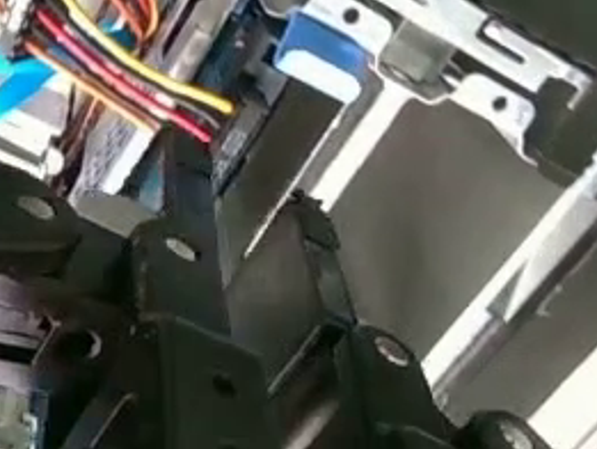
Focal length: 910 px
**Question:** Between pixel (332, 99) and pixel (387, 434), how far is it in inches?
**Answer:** 3.8 in

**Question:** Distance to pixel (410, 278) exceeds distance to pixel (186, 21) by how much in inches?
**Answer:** 2.9 in

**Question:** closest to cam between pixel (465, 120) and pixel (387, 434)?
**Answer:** pixel (387, 434)

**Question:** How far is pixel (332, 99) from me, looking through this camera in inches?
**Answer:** 7.4 in

